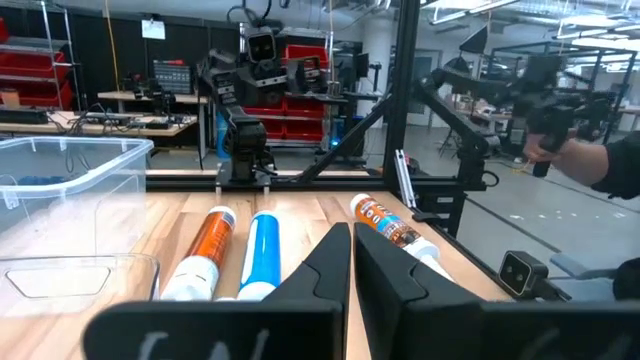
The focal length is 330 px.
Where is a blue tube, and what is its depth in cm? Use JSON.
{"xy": [261, 280], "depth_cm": 34.2}
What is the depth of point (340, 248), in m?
0.083
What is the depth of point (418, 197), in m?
0.831
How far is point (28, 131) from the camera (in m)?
1.739
